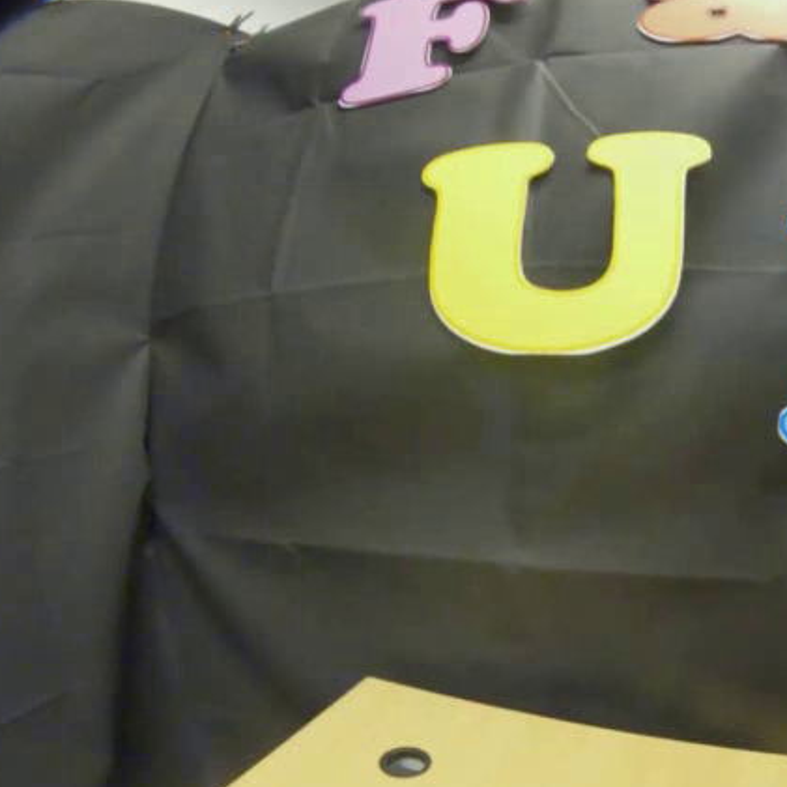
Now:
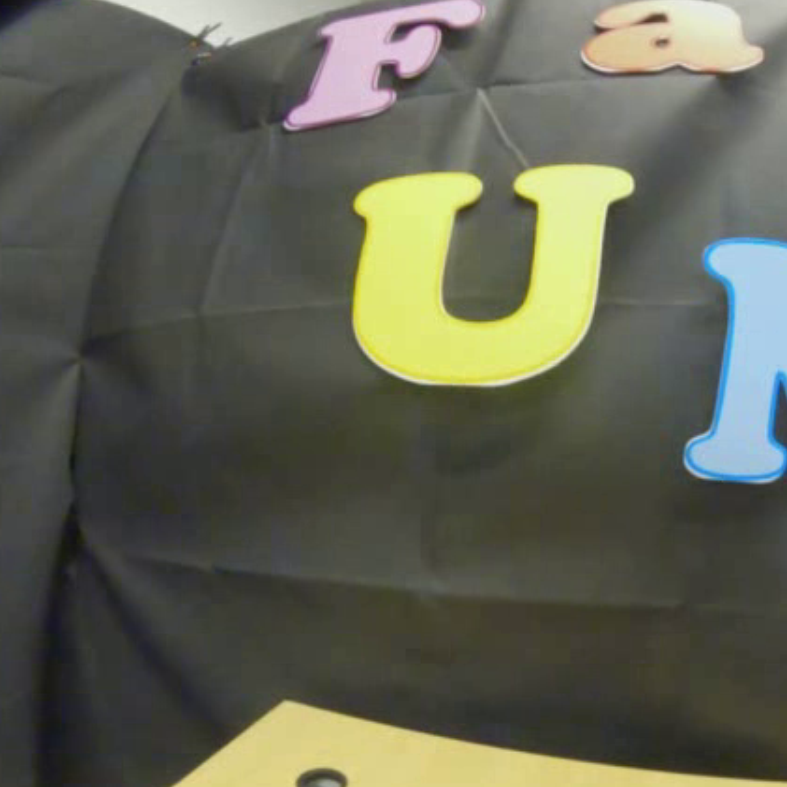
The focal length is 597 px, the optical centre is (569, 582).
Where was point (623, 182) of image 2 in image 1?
[699, 148]
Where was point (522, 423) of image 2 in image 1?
[608, 393]
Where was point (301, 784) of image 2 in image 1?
[384, 763]
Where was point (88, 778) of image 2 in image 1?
[166, 761]
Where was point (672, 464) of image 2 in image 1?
[766, 434]
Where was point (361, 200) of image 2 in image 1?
[430, 172]
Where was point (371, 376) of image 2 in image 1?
[451, 348]
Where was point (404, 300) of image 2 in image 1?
[482, 269]
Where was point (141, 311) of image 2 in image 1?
[208, 292]
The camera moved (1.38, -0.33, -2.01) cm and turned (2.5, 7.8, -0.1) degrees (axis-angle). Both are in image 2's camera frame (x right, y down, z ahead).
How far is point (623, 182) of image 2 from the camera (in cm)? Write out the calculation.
Match in image 1: (699, 148)
Lens distortion: too large to triangulate
Estimated depth ~ 57.6 cm
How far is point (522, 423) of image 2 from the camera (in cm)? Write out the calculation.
Match in image 1: (608, 393)
Lens distortion: too large to triangulate
Estimated depth ~ 66.0 cm
